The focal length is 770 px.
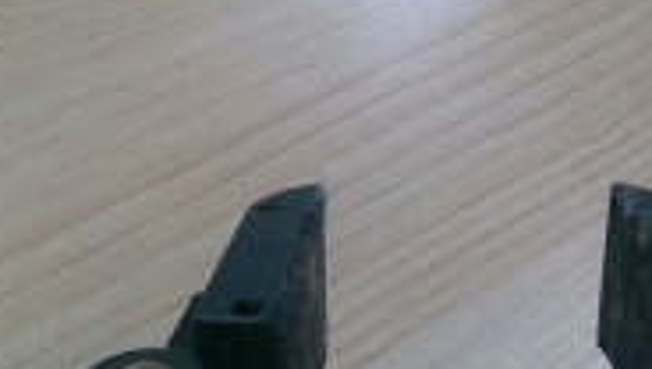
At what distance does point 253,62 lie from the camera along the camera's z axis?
0.231 meters

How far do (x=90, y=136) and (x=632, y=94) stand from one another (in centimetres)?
15.0

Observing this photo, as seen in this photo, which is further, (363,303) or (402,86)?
(402,86)

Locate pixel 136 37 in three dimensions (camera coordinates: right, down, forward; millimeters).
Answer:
(-57, -45, 242)

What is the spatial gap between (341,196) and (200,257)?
0.038 m

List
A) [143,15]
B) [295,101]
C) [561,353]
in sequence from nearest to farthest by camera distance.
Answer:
[561,353] → [295,101] → [143,15]

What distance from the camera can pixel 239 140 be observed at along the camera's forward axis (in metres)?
0.210

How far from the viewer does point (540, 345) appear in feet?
0.530

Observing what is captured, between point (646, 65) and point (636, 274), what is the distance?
0.468ft

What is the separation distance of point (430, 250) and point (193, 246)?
0.057m

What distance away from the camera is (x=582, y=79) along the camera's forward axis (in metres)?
0.214

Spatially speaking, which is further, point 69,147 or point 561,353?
point 69,147

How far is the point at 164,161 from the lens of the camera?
0.679ft

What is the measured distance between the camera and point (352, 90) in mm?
219

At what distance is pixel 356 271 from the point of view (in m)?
0.178

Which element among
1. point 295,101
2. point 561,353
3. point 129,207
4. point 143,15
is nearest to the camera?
point 561,353

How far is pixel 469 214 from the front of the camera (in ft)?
0.611

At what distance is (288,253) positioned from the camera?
8.6 cm

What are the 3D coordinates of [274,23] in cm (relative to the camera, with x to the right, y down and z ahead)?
(-1.5, -5.0, 24.2)

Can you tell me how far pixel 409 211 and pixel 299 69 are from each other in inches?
2.43

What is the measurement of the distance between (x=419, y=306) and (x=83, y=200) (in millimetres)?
91

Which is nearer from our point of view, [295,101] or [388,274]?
[388,274]

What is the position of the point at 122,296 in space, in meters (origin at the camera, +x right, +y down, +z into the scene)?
(-0.046, 0.026, 0.180)
